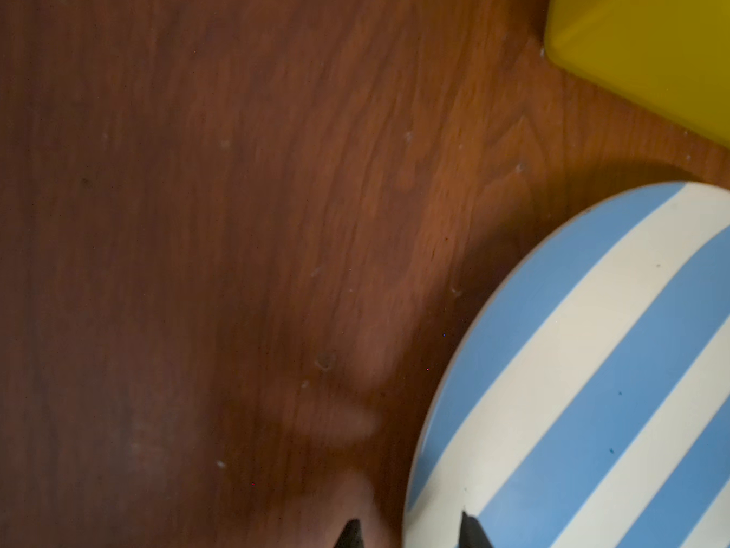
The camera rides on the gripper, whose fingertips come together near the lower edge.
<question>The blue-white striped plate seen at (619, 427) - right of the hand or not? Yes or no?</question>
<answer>yes</answer>
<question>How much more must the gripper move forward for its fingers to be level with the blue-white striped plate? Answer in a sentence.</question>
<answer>That'd be 4.3 cm.</answer>
